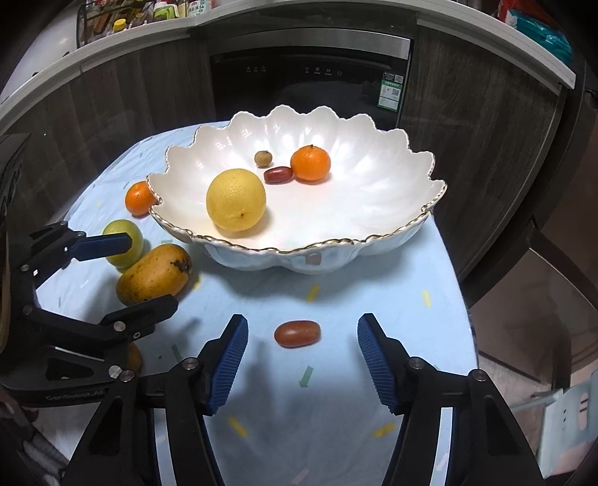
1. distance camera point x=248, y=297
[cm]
17.3 centimetres
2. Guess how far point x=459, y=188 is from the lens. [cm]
41.6 centimetres
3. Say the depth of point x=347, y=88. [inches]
15.8 inches
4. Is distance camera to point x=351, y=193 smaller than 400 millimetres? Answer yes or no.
yes
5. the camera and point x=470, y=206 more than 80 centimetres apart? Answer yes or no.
no
